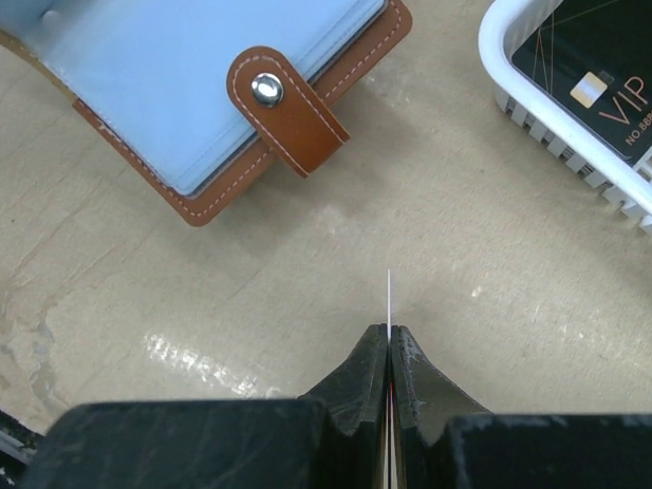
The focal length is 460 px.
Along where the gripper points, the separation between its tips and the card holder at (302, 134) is 4.3 cm.
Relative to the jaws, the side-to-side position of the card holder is 2.7 cm left.
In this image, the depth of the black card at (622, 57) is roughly 15.7 cm.
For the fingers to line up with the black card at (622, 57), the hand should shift 8.0 cm right.
